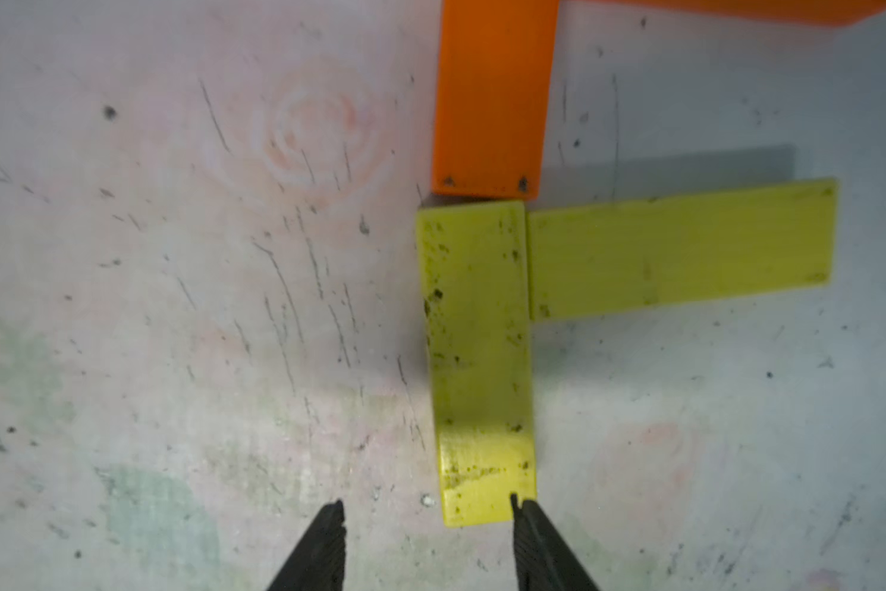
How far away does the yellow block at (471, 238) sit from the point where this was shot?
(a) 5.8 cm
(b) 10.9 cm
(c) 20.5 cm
b
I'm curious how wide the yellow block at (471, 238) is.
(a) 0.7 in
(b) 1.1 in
b
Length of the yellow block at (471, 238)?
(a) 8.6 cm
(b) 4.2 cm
a
